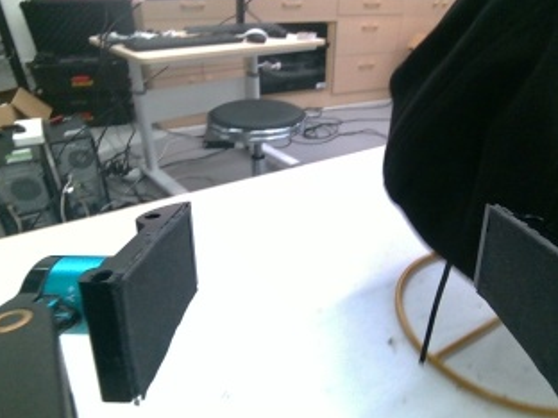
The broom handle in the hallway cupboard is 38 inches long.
1. What's the range from the camera to pixel (215, 122)?
Around 1186 millimetres
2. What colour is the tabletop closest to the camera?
White
3. Is pixel (304, 370) nearer to the camera than the round black stool located at (256, 118), or the other way round?
Pixel (304, 370)
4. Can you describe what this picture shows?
A gripper with two dark pads is over a white table, next to a large black object and a tan ring, with a stool, a desk, computers and drawers in the room behind.
5. 100 millimetres — is pixel (88, 392) closer than that to the camera? (yes/no)
No
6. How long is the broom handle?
38 inches
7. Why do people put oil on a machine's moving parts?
Oil reduces friction, so the parts move smoothly and wear out more slowly.
